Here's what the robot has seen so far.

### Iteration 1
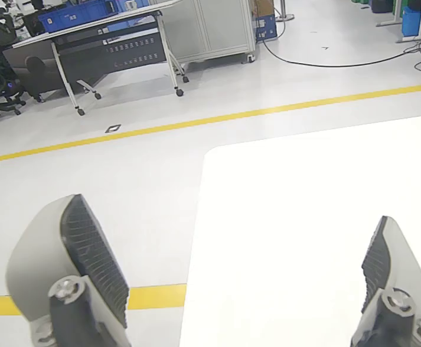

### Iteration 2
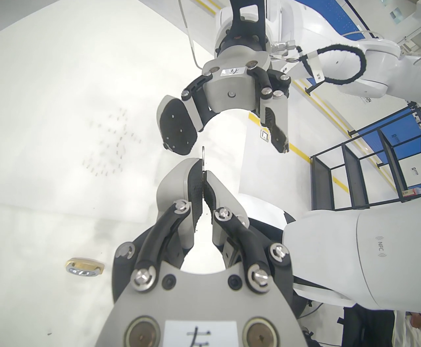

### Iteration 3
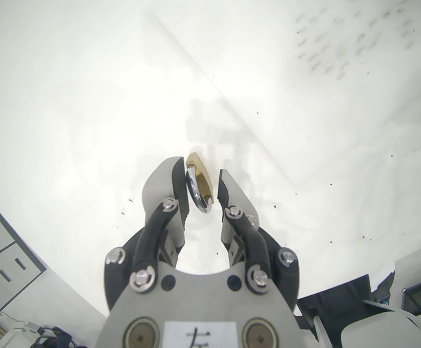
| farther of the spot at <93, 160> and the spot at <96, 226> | the spot at <96, 226> |
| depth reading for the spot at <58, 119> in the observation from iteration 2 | 25 centimetres |
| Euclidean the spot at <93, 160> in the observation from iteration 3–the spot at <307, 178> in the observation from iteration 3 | 23 centimetres |
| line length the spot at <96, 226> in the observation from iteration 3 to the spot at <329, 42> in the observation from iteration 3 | 31 centimetres |
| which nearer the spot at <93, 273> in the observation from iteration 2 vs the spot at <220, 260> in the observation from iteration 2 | the spot at <93, 273> in the observation from iteration 2 |
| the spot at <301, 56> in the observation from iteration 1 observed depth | 294 centimetres |
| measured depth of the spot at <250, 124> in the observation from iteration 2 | 176 centimetres |
